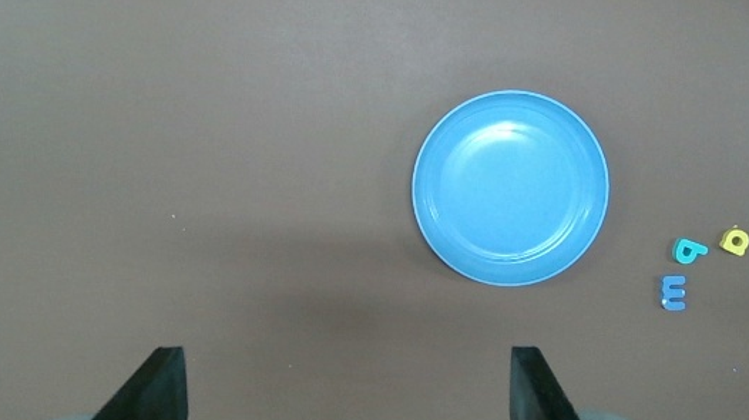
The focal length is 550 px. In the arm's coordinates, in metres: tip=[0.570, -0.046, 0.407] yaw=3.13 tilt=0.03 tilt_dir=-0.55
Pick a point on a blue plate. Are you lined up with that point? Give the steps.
Blue plate: at (511, 170)
Spot straight below the gripper: (384, 181)
Gap right in the picture ≈ 0.130 m
Gap up in the picture ≈ 0.011 m
Picture right, in the arm's axes = (cos(yaw), sin(yaw)) = (cos(3.13), sin(3.13)) = (-1.000, 0.012)
Picture up, in the arm's axes = (-sin(yaw), cos(yaw)) = (-0.012, -1.000)
Move = gap right * picture right + gap up * picture up = 0.130 * (-1.000, 0.012) + 0.011 * (-0.012, -1.000) = (-0.130, -0.009) m
New position = tip + move = (0.570, -0.046) + (-0.130, -0.009) = (0.440, -0.055) m
Length of the move = sqrt((-0.130)^2 + (-0.009)^2) = 0.130 m
Lined up (within 0.02 m)? 0.130 >= 0.02, so no
